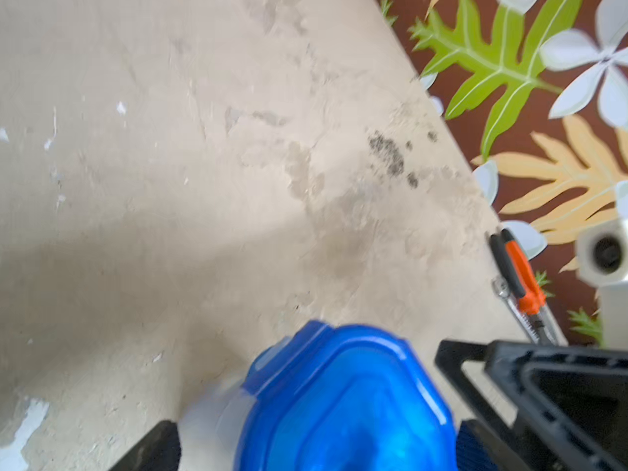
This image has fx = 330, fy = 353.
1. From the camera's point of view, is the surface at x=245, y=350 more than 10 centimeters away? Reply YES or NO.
YES
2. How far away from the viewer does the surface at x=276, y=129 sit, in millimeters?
327 millimeters.
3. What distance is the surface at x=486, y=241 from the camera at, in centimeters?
Its depth is about 45.2 centimeters.
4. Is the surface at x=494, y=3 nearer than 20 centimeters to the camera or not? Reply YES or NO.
NO
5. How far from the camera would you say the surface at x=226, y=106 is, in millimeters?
307 millimeters from the camera.
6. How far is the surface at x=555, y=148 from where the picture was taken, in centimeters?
About 46.8 centimeters.
